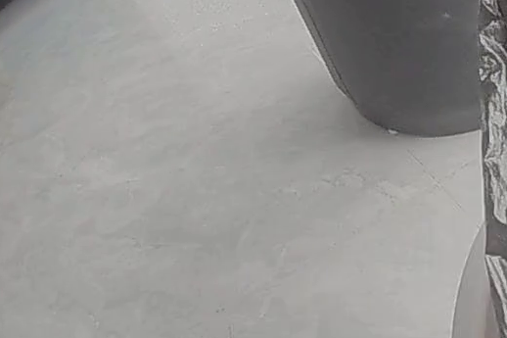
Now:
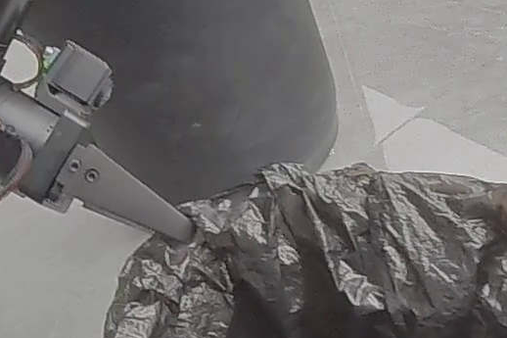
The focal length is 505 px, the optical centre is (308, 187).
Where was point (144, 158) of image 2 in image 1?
[375, 49]
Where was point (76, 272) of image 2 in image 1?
[275, 172]
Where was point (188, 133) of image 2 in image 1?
[434, 24]
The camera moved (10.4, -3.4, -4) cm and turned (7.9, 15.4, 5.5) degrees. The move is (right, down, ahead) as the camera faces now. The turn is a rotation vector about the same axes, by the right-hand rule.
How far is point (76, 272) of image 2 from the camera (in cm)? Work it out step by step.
Same point in image 1: (275, 172)
Lens distortion: too large to triangulate
Estimated depth ≈ 65.2 cm
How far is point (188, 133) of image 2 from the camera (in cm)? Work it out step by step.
Same point in image 1: (434, 24)
Lens distortion: too large to triangulate
Estimated depth ≈ 52.1 cm
